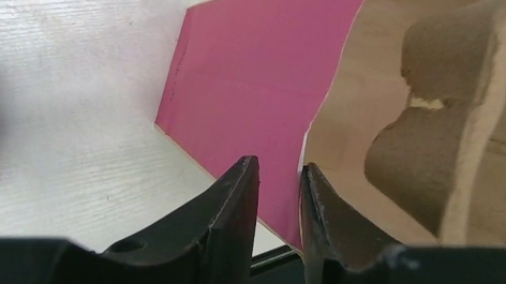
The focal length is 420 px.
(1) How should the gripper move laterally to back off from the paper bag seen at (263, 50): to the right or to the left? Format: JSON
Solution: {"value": "right"}
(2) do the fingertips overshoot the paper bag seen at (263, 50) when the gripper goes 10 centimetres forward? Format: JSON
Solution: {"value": true}
